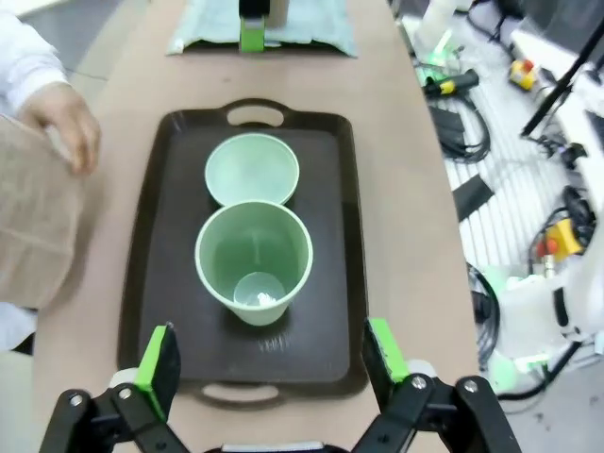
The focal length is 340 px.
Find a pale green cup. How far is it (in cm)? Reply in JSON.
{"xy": [252, 245], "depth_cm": 33.8}
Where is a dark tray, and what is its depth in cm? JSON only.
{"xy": [309, 351], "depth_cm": 38.0}
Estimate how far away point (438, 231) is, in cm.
46.0
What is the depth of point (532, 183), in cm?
69.5
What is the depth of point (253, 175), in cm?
42.4
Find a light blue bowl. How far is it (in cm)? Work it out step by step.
Position in the image: (250, 165)
Edges: (205, 170), (298, 168)
Size in pixels = √((298 − 205)² + (170 − 168)²) = 93 px
Real size ≈ 11.5 cm
Depth = focal length × real size / size in pixels = 340 × 11.5 / 93 = 42.0 cm
